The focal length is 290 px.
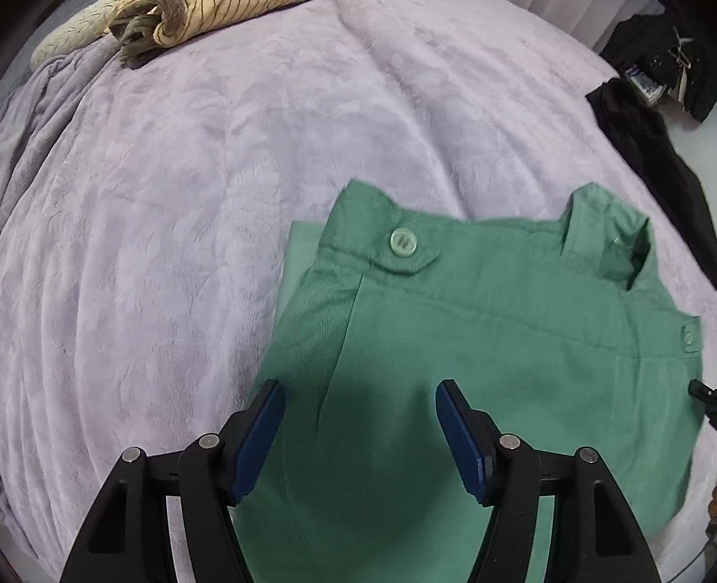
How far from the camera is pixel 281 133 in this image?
196mm

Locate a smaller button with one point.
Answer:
(687, 337)

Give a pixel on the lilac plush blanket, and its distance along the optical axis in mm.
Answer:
(171, 224), 177 mm

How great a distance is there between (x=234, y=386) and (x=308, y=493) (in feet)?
0.241

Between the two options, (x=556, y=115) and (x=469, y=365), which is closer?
(x=469, y=365)

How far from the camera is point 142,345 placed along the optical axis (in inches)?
5.96

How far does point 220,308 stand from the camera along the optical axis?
6.42 inches

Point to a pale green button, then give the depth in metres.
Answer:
[402,238], 0.157 metres

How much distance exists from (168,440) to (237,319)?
0.314ft

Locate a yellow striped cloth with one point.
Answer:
(185, 16)

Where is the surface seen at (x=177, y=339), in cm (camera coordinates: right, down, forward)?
(-11.7, 3.0, 15.7)

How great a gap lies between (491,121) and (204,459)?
32.3 cm

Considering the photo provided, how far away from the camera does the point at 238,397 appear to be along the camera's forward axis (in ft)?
0.477

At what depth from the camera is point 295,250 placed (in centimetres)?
16.4

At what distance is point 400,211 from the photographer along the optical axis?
0.165 meters

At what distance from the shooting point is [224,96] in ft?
0.715

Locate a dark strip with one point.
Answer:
[658, 178]

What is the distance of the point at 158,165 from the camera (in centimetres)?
19.2

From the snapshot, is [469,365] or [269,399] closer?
[269,399]

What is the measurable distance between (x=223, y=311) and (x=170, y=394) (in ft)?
0.217

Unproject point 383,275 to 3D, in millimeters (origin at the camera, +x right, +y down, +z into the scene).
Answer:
(13, -9, 154)
